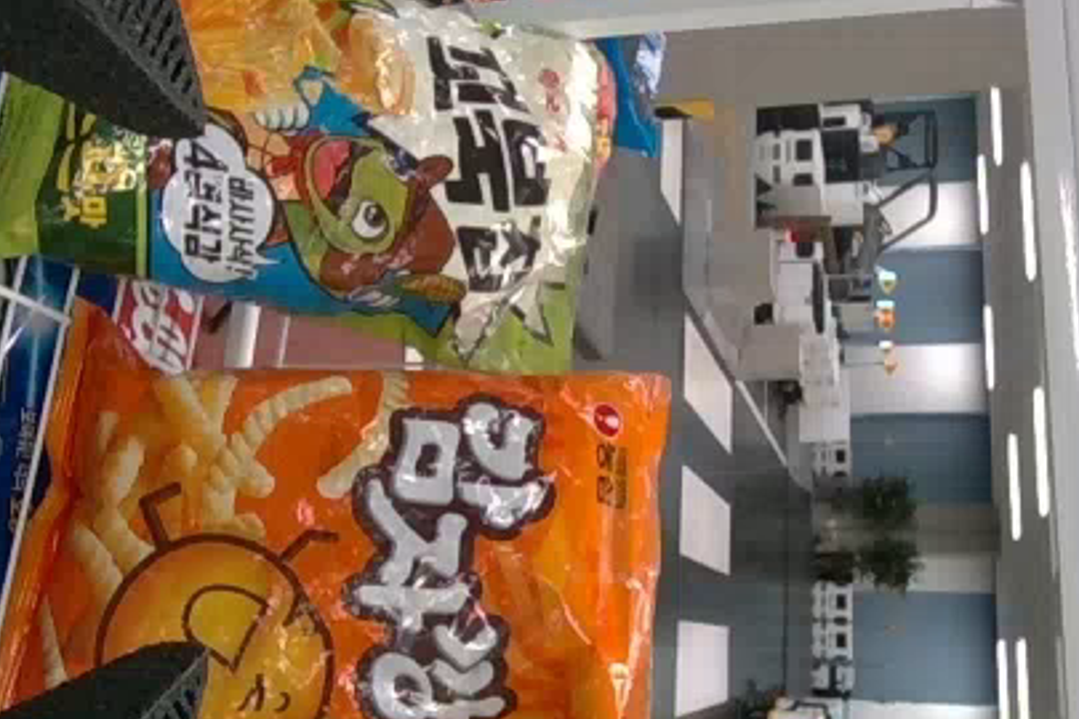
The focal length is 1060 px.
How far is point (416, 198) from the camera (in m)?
0.395
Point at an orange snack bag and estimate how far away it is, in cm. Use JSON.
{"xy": [408, 563], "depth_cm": 36.2}
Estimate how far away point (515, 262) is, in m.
0.428
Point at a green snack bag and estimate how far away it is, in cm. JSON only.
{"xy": [384, 177], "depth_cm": 38.7}
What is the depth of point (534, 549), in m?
0.372
